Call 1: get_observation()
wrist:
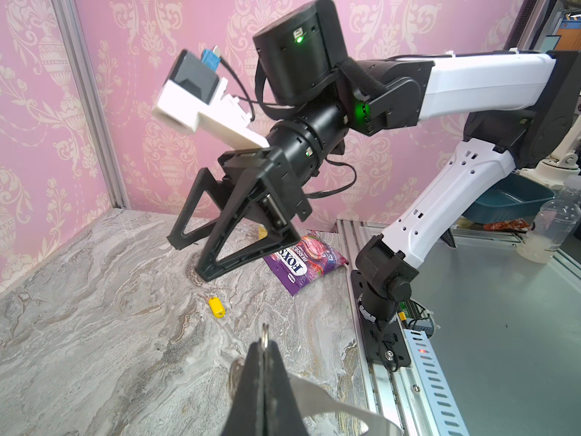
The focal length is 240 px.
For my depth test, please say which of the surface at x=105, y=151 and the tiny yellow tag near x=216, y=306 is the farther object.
the surface at x=105, y=151
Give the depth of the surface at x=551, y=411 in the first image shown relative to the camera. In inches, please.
15.9 in
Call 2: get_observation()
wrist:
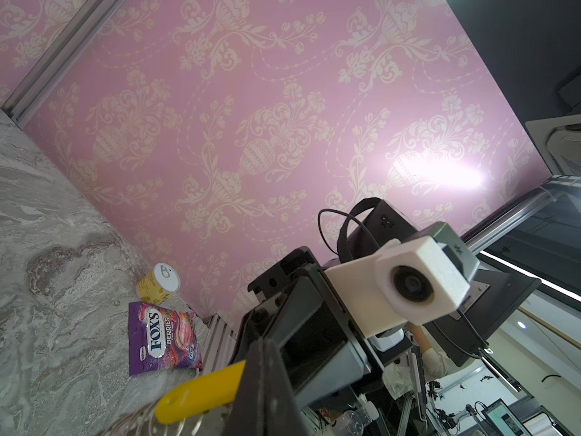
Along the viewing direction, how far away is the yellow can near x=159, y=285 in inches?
20.2 in
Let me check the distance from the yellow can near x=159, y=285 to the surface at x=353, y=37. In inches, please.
27.5 in
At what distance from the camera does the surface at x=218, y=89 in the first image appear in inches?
7.1 in
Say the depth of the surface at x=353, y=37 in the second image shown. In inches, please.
23.3 in
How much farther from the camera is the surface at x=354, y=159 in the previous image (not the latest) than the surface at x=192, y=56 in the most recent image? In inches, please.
4.8 in
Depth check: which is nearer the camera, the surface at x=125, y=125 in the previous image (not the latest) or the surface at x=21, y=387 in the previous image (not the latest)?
the surface at x=21, y=387 in the previous image (not the latest)
